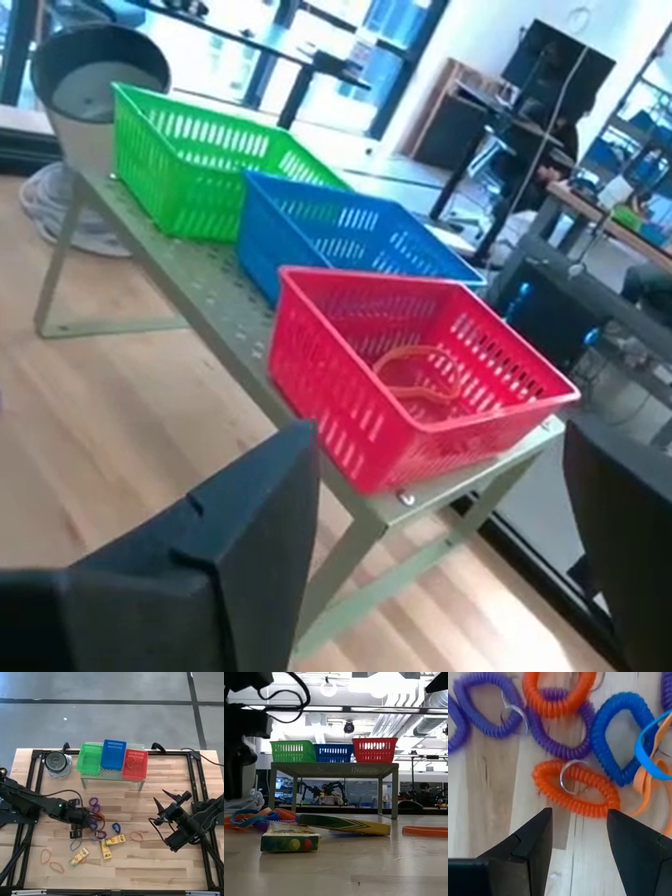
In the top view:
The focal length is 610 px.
Between point [669, 143] and the red basket at pixel [418, 381], the one closer to the camera is the red basket at pixel [418, 381].
Looking through the camera, point [113, 523] is about 377 millimetres away.
Point [248, 140] is at a depth of 498 millimetres.
Along the camera's viewing axis, point [24, 49] is 2349 millimetres out.
Between point [463, 454] and point [462, 197], the one lying at greater depth is point [462, 197].
From where the picture was taken, point [402, 460] is about 255 millimetres away.
